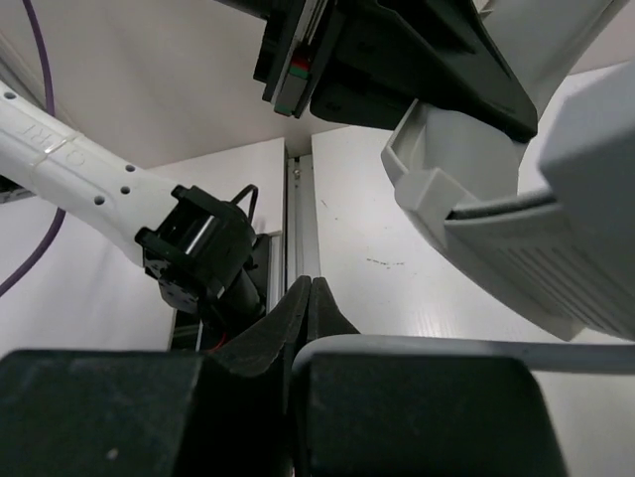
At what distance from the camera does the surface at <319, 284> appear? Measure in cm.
13.4cm
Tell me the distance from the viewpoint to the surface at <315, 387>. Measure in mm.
32mm
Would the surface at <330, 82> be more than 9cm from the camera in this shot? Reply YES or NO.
YES
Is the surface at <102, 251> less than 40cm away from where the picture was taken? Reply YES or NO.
NO
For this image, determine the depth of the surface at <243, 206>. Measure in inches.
20.2in
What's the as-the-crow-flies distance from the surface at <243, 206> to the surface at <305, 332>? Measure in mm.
437mm
